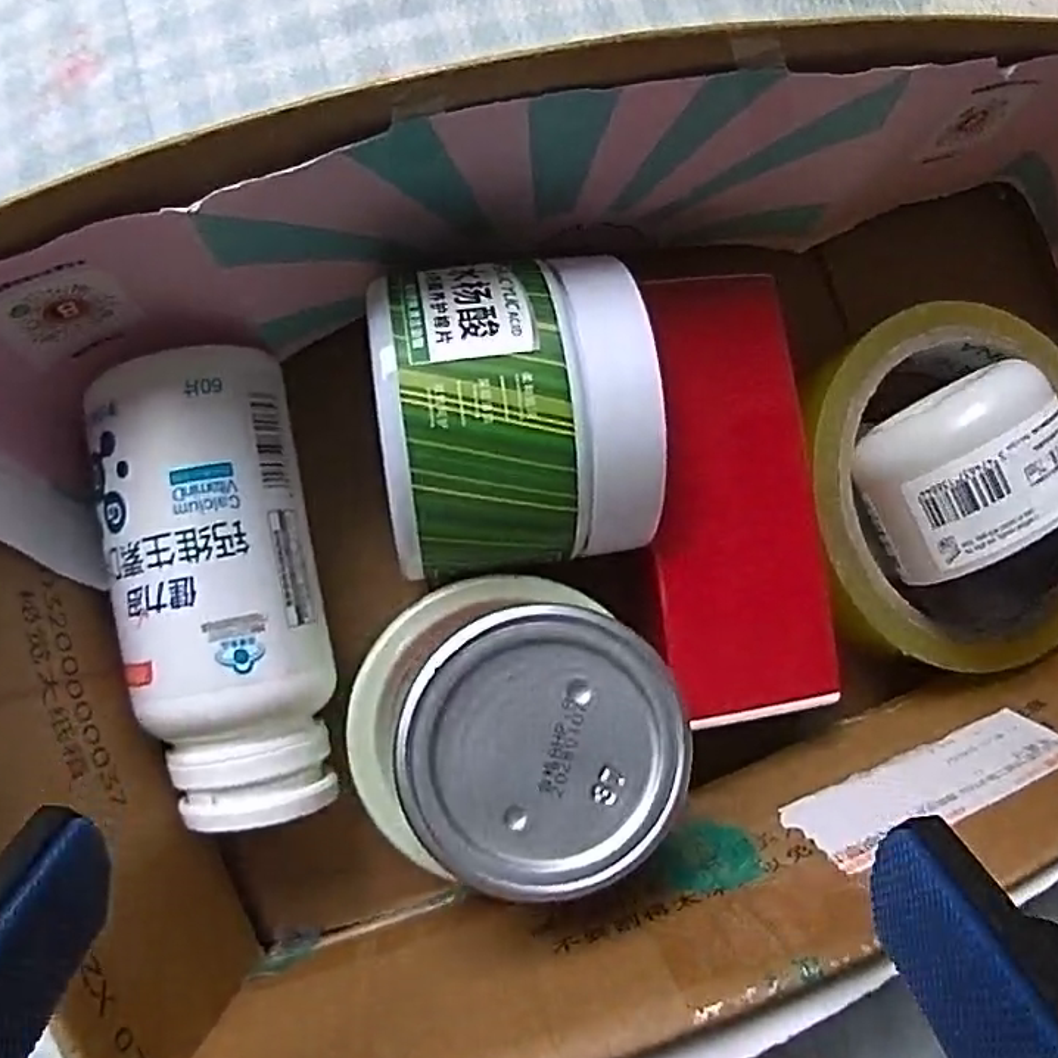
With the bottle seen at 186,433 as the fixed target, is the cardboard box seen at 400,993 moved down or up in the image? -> up
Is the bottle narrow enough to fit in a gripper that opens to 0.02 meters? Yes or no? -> no
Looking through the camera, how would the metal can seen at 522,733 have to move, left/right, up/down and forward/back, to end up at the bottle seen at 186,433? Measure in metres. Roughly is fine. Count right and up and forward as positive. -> [-0.07, 0.06, 0.03]
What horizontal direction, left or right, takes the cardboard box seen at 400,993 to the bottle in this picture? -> left
